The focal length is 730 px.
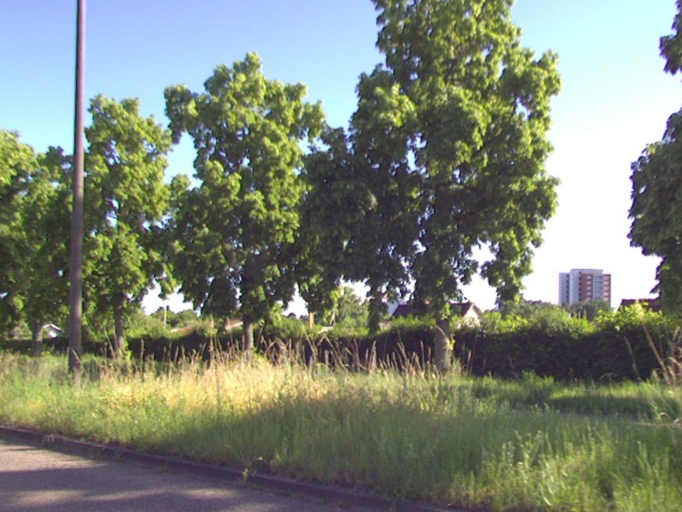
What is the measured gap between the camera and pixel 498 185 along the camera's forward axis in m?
24.6

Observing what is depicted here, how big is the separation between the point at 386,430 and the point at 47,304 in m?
48.0

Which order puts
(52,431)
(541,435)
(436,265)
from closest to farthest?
(541,435) → (52,431) → (436,265)

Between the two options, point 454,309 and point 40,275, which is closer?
point 454,309

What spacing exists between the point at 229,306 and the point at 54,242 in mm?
17162

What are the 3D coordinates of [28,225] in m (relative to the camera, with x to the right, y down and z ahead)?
(-17.52, -1.56, 42.62)

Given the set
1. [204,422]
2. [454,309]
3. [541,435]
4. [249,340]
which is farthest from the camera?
[249,340]

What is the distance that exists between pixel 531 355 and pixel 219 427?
2037 centimetres

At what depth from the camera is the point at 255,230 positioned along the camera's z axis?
3316 cm

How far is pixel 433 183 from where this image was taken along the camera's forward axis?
24.2 meters

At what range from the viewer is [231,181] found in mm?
37443

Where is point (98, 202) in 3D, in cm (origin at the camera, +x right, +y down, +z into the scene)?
(-1316, -274, 4110)

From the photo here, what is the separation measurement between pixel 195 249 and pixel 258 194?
356 centimetres

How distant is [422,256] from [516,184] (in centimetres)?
388

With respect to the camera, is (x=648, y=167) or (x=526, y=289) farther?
(x=526, y=289)

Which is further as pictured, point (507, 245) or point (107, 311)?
point (107, 311)

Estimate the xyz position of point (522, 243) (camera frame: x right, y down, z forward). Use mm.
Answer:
(6974, -456, 27718)

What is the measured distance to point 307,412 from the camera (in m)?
8.59

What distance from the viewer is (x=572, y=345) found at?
26.1 meters

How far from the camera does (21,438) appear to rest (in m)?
10.9

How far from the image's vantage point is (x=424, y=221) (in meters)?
25.7

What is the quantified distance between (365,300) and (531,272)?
6.42m

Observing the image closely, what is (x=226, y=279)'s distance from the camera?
1222 inches
